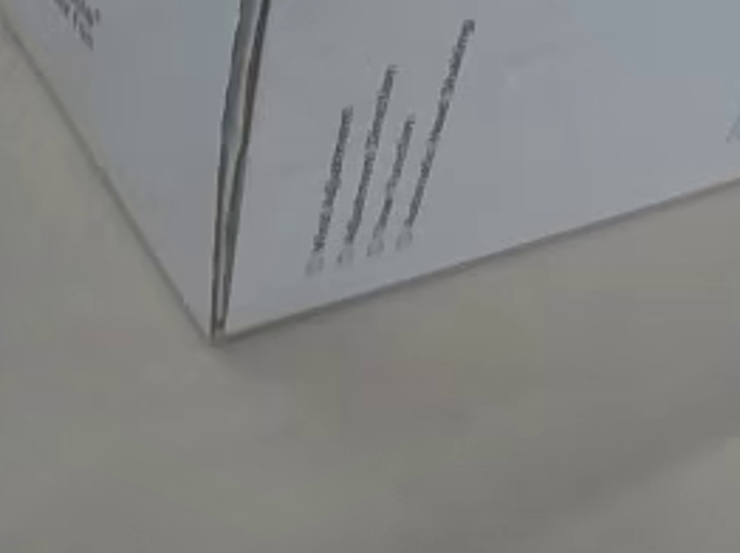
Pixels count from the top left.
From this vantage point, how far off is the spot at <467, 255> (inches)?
9.2
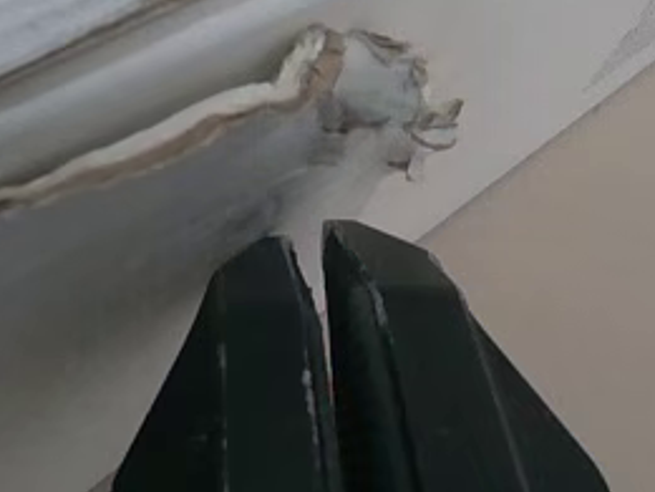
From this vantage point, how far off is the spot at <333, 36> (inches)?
3.1
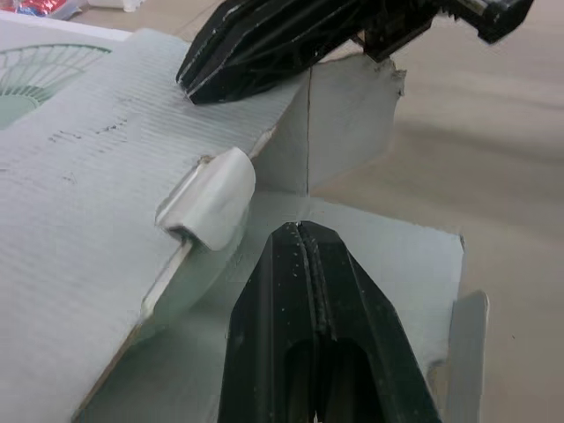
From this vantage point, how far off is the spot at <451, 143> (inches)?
8.8
